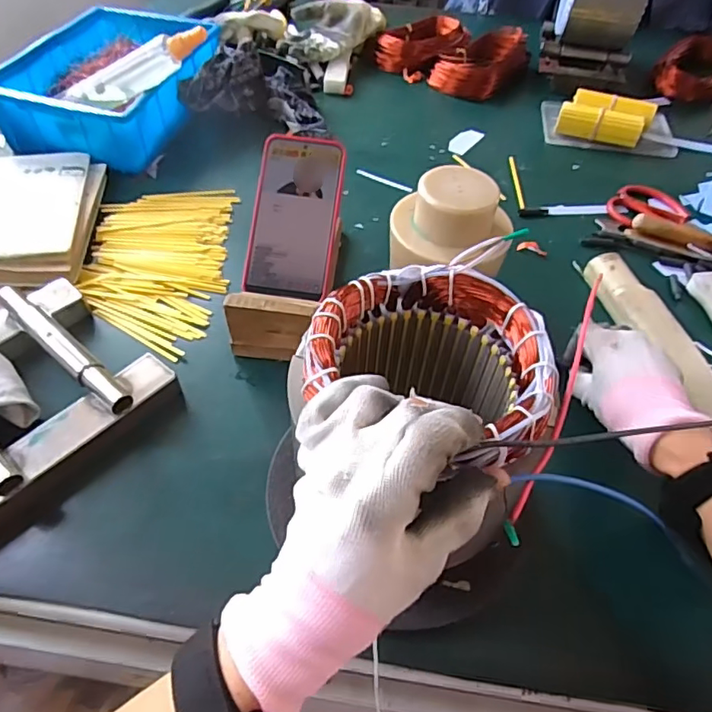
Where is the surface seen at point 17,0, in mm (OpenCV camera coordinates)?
(-720, -757, 1165)

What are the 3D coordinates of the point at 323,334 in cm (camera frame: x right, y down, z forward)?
(-1.8, -1.2, 30.0)

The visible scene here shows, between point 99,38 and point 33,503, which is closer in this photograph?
point 33,503

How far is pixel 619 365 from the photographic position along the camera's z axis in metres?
0.412

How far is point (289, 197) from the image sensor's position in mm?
529

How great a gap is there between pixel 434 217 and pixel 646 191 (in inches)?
14.30

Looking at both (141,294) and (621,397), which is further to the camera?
(141,294)

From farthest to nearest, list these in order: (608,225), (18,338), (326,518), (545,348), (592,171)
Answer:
(592,171), (608,225), (18,338), (545,348), (326,518)

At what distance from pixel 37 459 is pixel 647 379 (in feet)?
1.484

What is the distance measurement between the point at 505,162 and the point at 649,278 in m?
0.244

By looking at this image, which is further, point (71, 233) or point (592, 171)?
point (592, 171)

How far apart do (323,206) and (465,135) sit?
1.108ft

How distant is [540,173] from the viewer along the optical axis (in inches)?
27.95

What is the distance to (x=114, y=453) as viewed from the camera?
43.5cm

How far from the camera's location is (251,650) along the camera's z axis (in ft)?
0.773

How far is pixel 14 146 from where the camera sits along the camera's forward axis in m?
0.684

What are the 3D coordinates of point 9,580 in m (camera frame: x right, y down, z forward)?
(-0.243, 0.157, 0.383)

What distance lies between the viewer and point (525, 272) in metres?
0.589

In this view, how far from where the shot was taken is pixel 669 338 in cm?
50.1

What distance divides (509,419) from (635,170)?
60.4 centimetres

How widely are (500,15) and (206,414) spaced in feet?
3.332

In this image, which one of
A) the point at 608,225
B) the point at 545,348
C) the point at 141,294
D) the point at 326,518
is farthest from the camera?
the point at 608,225

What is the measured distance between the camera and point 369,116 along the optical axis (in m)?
0.800
